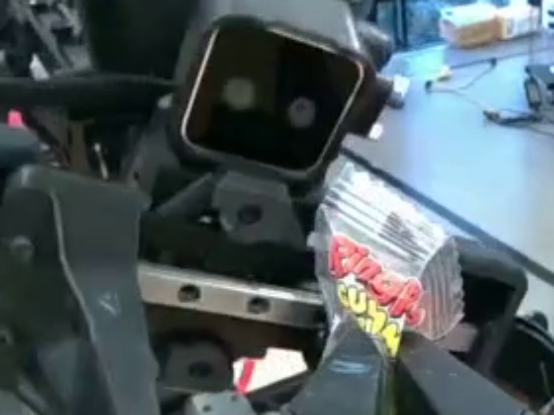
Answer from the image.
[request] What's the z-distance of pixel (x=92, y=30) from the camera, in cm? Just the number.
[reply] 22.3
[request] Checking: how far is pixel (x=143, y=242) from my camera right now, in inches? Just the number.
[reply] 7.0
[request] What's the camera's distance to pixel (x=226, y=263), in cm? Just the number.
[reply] 18.3
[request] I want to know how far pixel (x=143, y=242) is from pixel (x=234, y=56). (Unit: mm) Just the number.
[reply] 55
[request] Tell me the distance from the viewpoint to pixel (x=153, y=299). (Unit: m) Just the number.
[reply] 0.175
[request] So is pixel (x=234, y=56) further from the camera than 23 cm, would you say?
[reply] no
